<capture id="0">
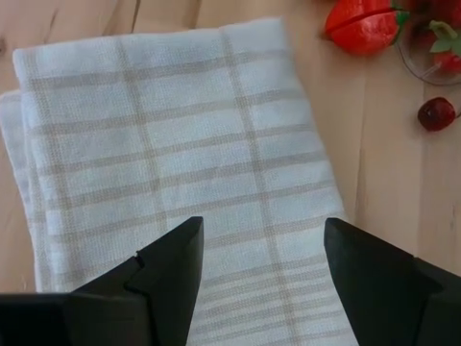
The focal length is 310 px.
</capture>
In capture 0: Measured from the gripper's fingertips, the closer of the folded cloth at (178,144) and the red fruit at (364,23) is the folded cloth.
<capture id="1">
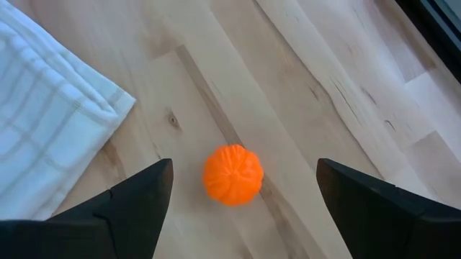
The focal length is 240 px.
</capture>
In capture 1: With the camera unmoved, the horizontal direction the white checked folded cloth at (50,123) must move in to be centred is right.
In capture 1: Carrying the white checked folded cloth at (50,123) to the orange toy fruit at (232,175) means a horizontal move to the right in the frame.
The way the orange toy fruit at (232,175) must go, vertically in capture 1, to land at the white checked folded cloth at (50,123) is up.
